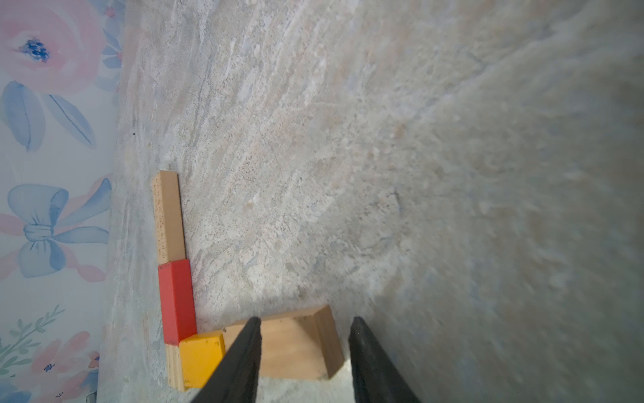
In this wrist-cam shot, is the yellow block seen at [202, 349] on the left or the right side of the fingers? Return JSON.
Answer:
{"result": "left"}
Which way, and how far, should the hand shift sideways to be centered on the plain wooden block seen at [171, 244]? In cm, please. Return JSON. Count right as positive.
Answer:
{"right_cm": -11.5}
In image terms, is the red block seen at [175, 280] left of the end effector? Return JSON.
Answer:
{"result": true}
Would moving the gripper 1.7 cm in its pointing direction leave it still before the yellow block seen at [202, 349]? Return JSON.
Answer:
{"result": true}
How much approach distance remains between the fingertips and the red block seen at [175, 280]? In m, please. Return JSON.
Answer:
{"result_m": 0.072}
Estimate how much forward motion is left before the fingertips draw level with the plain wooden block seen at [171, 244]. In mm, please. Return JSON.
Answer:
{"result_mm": 90}
